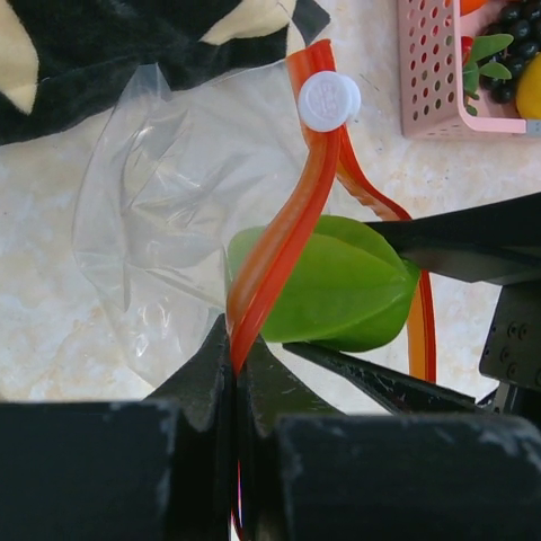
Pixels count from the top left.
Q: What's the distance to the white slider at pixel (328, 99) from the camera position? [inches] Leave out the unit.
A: 4.8
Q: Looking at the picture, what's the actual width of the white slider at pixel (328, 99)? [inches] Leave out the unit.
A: 0.7
